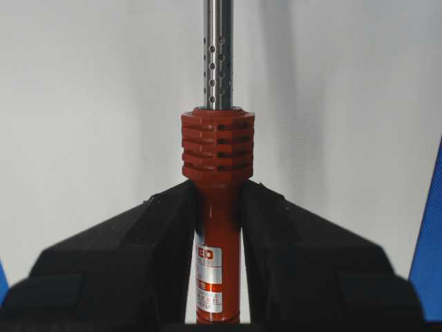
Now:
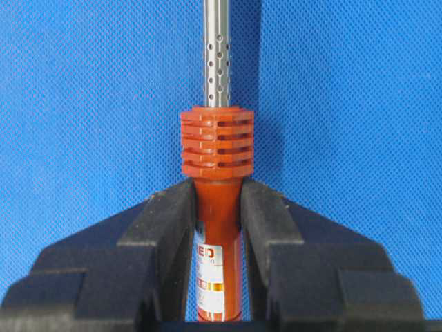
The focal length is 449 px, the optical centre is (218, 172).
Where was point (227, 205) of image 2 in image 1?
moved
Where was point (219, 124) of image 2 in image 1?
moved
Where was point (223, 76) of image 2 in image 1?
moved
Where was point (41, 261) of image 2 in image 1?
on the gripper
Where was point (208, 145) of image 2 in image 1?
moved
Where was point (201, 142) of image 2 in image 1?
moved
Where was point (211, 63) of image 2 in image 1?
moved
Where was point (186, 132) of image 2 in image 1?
moved
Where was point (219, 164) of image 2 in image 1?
moved
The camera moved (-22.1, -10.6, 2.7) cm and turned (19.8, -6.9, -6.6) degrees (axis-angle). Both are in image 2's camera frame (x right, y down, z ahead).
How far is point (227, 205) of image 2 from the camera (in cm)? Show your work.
Match in image 1: it moved, so can't triangulate
Depth ~ 15.0 cm
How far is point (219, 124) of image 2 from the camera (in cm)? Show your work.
Match in image 1: it moved, so can't triangulate
Depth ~ 14.4 cm
